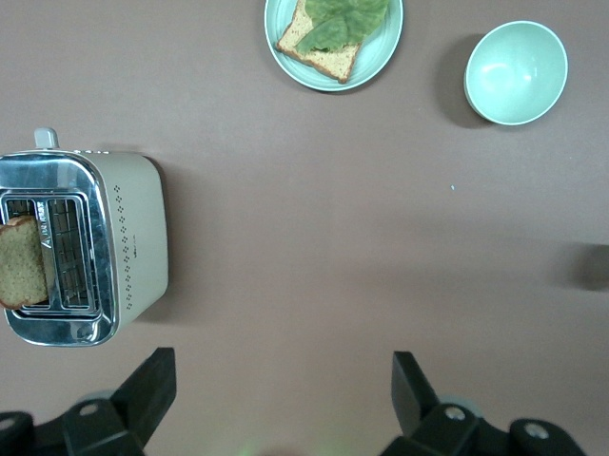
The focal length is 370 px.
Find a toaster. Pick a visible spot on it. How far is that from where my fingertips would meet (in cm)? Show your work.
Where the fingertips would meet: at (284, 371), depth ≈ 16.4 cm
Toaster: at (93, 199), depth ≈ 43.7 cm
Ahead = object depth - fingertip depth = 43.7 - 16.4 = 27.3 cm
Right of the fingertips ≈ -24.4 cm
Down from the fingertips ≈ -10.1 cm
Total distance = √(ahead² + right² + down²) = √(27.3² + (-24.4)² + (-10.1)²) = 38.0 cm
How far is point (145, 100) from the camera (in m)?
0.582
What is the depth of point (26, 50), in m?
0.577
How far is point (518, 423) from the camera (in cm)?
10.1
